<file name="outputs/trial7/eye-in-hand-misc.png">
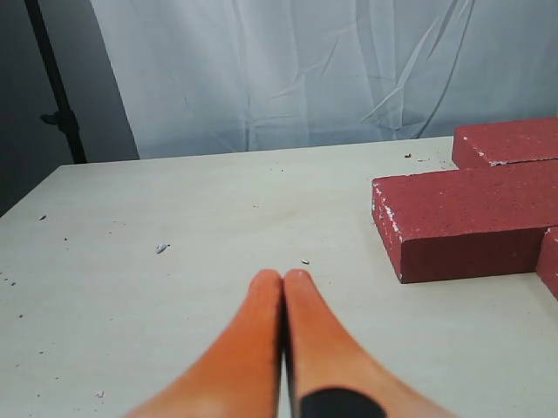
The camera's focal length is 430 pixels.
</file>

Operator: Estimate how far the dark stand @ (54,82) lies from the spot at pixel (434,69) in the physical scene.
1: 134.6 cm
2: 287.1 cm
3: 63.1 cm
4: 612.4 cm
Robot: 3: 63.1 cm
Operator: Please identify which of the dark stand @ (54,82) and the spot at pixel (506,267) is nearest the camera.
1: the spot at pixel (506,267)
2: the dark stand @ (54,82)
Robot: 1: the spot at pixel (506,267)
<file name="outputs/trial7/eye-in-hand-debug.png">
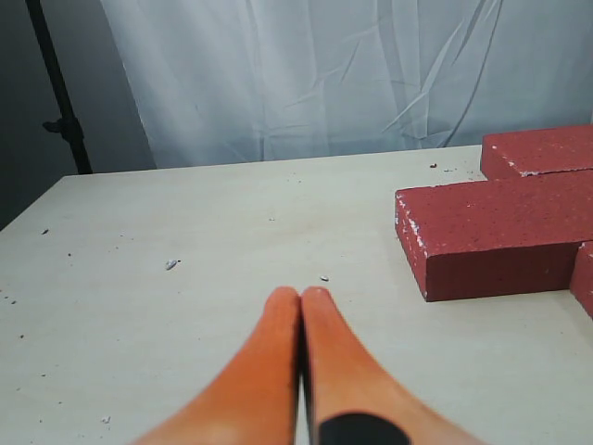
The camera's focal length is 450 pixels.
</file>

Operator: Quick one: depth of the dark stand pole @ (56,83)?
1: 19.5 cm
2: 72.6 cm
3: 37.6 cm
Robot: 2: 72.6 cm
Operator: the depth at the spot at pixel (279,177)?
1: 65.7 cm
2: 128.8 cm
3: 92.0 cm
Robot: 1: 65.7 cm
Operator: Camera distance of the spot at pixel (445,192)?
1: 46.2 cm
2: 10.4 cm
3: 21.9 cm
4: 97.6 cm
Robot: 1: 46.2 cm
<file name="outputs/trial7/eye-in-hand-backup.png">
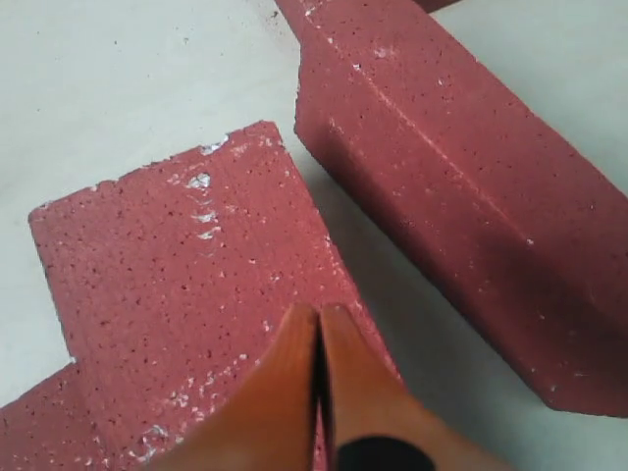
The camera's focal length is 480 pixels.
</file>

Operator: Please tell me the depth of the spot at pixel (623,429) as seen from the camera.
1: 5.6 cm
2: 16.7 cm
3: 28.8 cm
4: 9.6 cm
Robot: 3: 28.8 cm
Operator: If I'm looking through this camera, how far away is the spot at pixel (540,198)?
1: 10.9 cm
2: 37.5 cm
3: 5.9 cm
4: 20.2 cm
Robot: 4: 20.2 cm
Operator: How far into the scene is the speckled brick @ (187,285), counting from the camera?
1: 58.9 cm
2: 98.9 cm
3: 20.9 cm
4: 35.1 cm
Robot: 3: 20.9 cm
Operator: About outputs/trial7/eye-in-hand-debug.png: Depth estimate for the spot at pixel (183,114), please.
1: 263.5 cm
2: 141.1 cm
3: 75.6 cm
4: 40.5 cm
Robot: 3: 75.6 cm
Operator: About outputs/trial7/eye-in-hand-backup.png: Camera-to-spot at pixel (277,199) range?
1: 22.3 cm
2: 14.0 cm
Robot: 1: 22.3 cm
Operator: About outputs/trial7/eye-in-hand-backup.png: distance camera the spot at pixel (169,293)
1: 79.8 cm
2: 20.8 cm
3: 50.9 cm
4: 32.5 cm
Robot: 2: 20.8 cm
